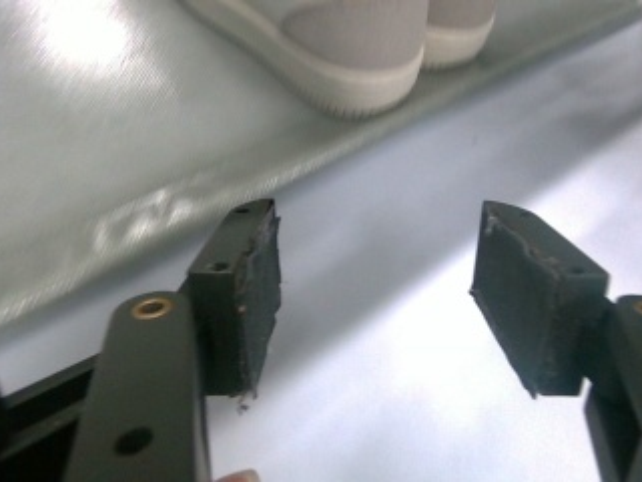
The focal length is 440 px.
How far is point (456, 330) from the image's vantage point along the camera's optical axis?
0.156 meters

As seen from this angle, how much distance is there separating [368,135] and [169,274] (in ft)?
0.338

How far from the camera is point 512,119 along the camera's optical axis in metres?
0.216

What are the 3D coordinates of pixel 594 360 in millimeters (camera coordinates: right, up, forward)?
(49, -21, 74)

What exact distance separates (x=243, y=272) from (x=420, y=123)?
0.494 feet

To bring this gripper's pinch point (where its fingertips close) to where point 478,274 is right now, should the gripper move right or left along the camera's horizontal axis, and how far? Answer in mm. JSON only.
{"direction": "right", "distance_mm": 27}

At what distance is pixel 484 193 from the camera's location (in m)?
0.189

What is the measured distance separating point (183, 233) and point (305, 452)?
0.273 ft

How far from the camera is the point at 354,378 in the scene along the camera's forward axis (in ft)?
0.470

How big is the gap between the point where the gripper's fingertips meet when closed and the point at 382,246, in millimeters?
64

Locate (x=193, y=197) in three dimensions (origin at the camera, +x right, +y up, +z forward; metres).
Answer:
(-0.047, 0.016, 0.166)

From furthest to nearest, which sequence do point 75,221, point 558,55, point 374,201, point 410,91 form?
point 558,55
point 410,91
point 374,201
point 75,221

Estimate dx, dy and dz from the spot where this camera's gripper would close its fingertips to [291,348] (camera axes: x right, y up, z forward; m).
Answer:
(-0.022, -0.040, 0.039)

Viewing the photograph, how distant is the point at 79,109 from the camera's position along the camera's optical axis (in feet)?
0.592

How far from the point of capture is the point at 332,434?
134 mm

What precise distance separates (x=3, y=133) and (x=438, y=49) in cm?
19.0

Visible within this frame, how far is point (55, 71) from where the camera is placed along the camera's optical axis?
18.9 centimetres

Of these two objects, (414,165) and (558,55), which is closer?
(414,165)

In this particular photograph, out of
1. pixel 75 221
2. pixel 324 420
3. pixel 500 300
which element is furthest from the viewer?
pixel 75 221

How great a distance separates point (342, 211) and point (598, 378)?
115mm

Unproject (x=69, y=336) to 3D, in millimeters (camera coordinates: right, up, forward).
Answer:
(-76, -29, 137)

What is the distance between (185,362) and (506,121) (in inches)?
8.04

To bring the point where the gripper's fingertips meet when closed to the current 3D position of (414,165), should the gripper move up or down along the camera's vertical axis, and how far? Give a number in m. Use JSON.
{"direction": "up", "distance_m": 0.029}

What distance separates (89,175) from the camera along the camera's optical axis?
0.544ft

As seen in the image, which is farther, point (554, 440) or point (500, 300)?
point (554, 440)

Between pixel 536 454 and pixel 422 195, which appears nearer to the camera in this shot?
pixel 536 454

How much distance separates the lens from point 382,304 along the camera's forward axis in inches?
6.19
